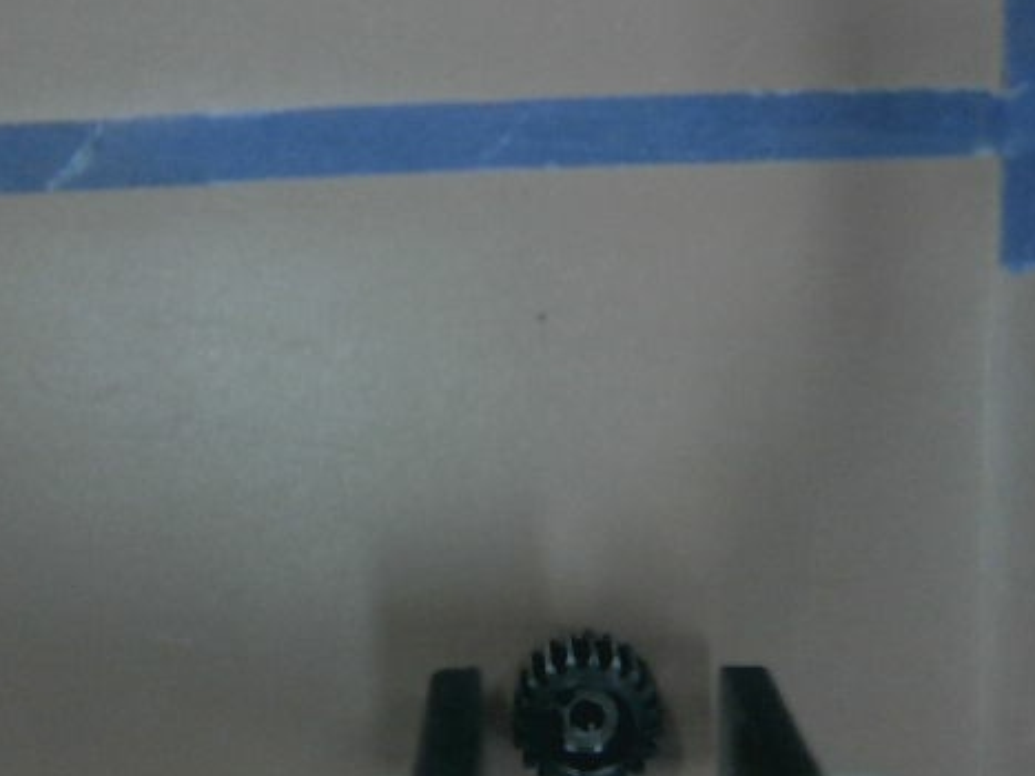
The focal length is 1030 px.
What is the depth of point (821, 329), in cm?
15.3
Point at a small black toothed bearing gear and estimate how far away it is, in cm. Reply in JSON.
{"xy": [586, 703], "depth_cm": 15.3}
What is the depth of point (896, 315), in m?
0.152
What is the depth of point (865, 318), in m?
0.152
